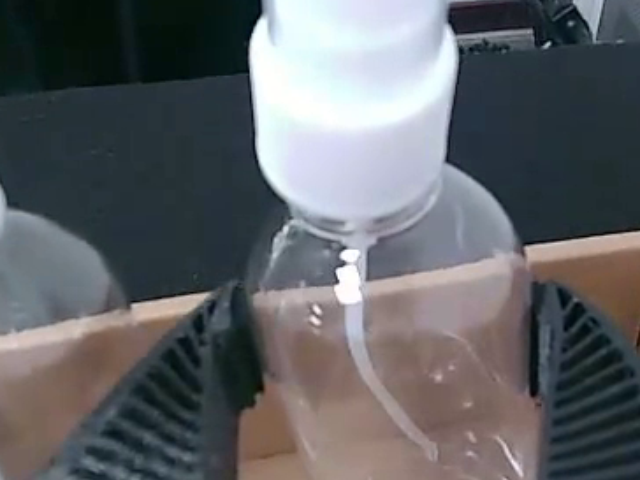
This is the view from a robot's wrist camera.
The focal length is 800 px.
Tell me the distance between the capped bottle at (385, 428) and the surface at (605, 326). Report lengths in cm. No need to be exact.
approximately 4 centimetres

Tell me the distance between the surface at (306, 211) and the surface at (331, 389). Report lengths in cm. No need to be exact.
approximately 3 centimetres

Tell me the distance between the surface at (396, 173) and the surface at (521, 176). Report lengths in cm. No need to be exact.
approximately 17 centimetres

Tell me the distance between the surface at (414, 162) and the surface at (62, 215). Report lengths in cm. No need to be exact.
approximately 19 centimetres

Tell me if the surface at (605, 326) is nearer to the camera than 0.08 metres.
no

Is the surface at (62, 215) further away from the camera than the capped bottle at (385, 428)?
yes

